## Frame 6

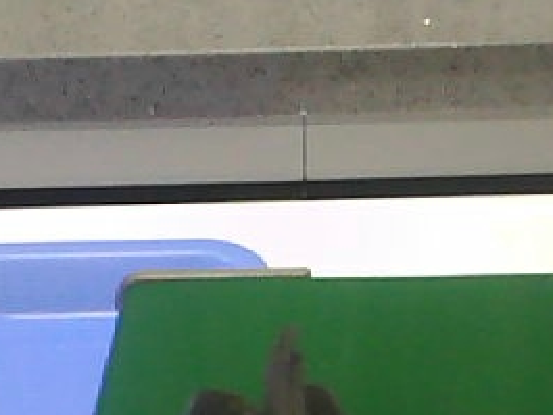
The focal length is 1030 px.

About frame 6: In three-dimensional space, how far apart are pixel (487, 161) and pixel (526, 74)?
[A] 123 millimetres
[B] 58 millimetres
B
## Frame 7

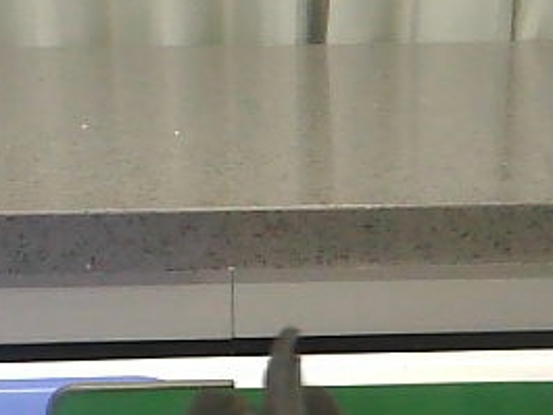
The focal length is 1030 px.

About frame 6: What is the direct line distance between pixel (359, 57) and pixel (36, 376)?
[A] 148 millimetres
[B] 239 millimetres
B
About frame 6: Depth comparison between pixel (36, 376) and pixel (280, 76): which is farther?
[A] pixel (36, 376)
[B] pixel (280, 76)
B
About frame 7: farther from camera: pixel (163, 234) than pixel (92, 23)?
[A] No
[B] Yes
A
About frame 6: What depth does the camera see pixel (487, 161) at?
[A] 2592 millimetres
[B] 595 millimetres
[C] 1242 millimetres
B
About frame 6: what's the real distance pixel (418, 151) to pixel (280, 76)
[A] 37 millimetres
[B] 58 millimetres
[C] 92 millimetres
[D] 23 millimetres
C
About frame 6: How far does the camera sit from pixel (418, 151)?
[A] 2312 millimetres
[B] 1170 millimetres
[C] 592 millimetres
C
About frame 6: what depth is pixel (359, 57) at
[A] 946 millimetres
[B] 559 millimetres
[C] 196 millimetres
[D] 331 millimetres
B
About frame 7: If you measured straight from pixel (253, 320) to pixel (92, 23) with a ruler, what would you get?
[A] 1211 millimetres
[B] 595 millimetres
B
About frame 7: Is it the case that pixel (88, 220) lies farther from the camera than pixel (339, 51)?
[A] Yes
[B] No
B
